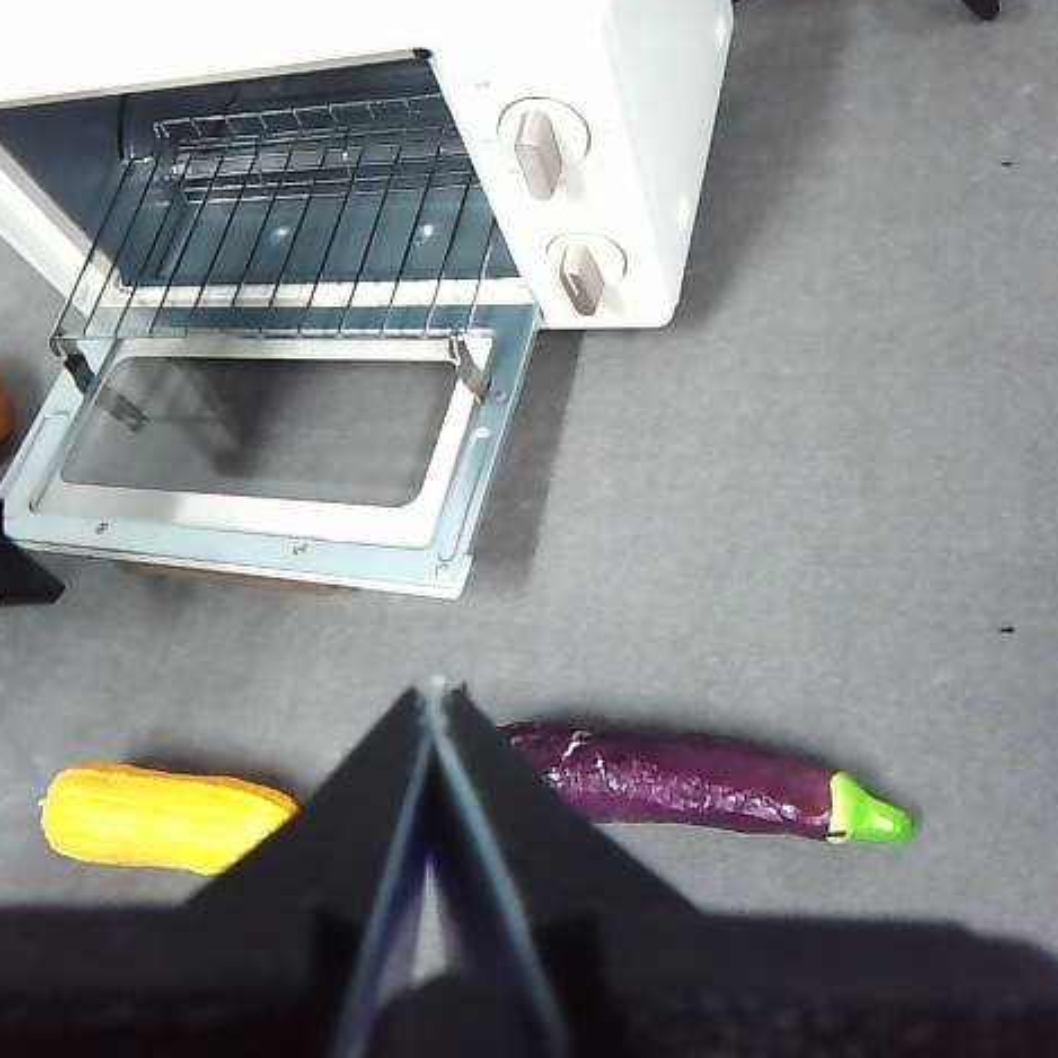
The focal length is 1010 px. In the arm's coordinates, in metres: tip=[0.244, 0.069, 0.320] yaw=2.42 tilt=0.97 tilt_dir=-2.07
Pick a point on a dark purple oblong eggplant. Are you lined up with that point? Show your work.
Dark purple oblong eggplant: pixel (695, 779)
Going straight down, the gripper lands at: (687, 1007)
Offset right in the picture ≈ 0.017 m
Offset up in the picture ≈ 0.072 m
Picture right, in the arm's axes = (cos(yaw), sin(yaw)) = (cos(2.42), sin(2.42)) = (-0.751, 0.661)
Picture up, in the arm's axes = (-sin(yaw), cos(yaw)) = (-0.661, -0.751)
Move = offset right * picture right + offset up * picture up = 0.017 * (-0.751, 0.661) + 0.072 * (-0.661, -0.751) = (-0.060, -0.043) m
Goal = tip + move = (0.244, 0.069) + (-0.060, -0.043) = (0.184, 0.026) m
Length of the move = sqrt((-0.060)^2 + (-0.043)^2) = 0.074 m
Lined up (within 0.02 m)? 0.074 >= 0.02, so no
